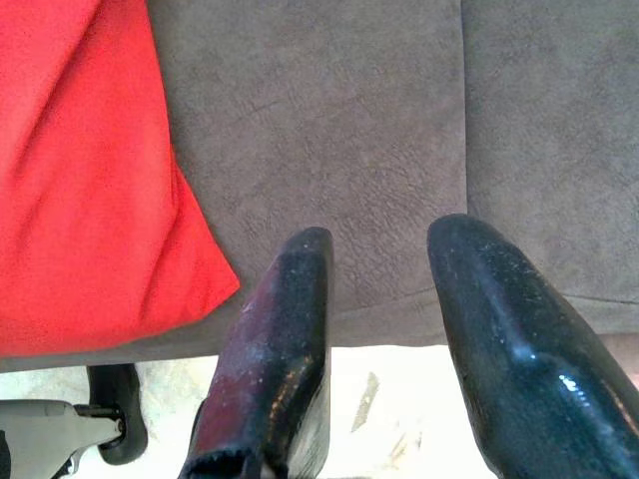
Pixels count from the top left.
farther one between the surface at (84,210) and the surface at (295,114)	The surface at (295,114)
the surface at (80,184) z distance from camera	167 mm
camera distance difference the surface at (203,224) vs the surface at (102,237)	37 mm
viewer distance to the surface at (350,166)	219 mm
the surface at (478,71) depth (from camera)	233 mm
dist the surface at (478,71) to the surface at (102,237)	218 mm
